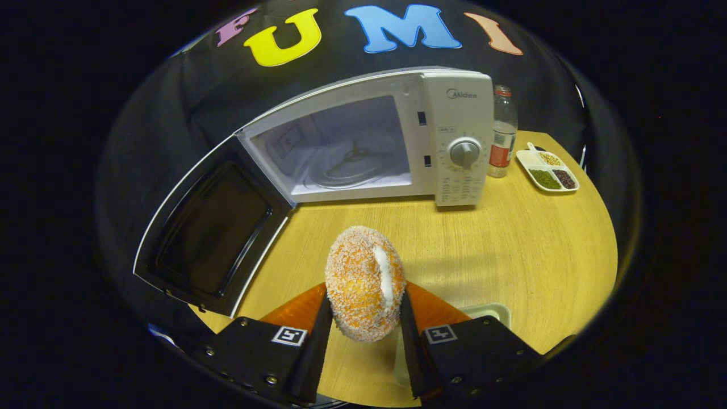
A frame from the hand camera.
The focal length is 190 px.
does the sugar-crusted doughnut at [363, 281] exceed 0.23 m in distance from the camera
no
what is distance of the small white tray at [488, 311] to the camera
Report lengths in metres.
0.163 m
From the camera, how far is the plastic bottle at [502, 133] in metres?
0.230 m
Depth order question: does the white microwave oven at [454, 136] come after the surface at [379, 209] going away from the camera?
no
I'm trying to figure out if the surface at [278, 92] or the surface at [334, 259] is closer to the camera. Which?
the surface at [334, 259]
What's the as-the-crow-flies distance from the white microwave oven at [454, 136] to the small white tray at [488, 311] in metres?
0.261 m
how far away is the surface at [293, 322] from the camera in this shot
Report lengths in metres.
0.077 m
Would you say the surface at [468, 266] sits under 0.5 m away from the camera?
yes
